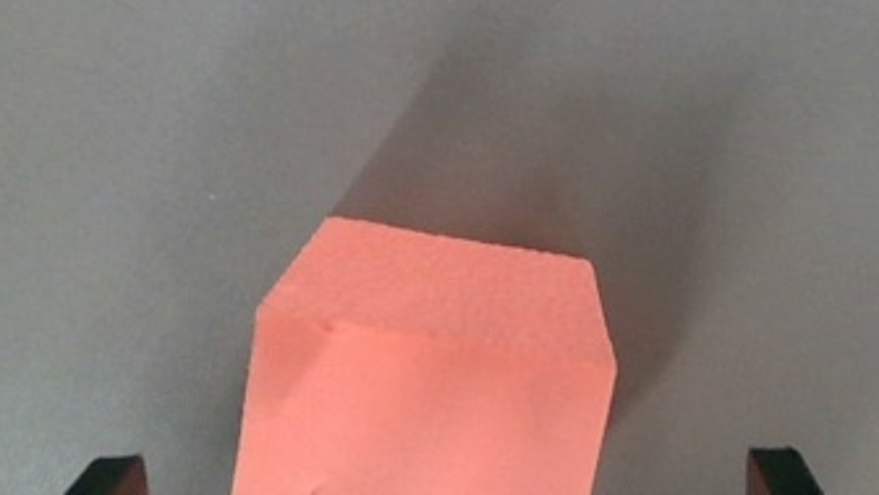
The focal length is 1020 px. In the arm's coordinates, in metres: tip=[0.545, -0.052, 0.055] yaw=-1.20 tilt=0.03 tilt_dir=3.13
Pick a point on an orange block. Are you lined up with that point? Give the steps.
Orange block: pixel (422, 459)
Spot straight below the gripper: (451, 453)
Offset right in the picture ≈ -0.005 m
Offset up in the picture ≈ -0.001 m
Picture right, in the arm's axes = (cos(yaw), sin(yaw)) = (cos(-1.20), sin(-1.20)) = (0.362, -0.932)
Picture up, in the arm's axes = (-sin(yaw), cos(yaw)) = (0.932, 0.362)
Move = offset right × picture right + offset up × picture up = -0.005 × (0.362, -0.932) + (-0.001) × (0.932, 0.362) = (-0.003, 0.004) m
Target = tip + move = (0.545, -0.052) + (-0.003, 0.004) = (0.542, -0.048) m
Length of the move = √((-0.003)² + 0.004²) = 0.005 m
Lined up (within 0.02 m)? 0.005 < 0.02, so yes
